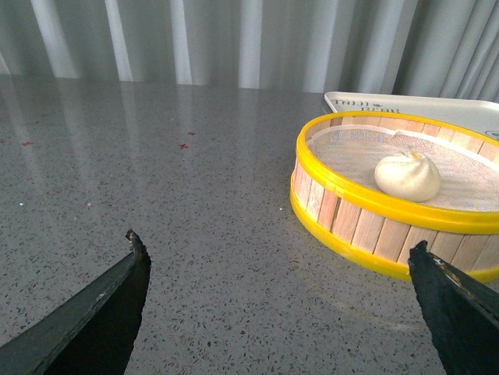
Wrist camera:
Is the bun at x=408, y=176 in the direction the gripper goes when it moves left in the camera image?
no
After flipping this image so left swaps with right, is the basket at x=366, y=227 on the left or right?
left
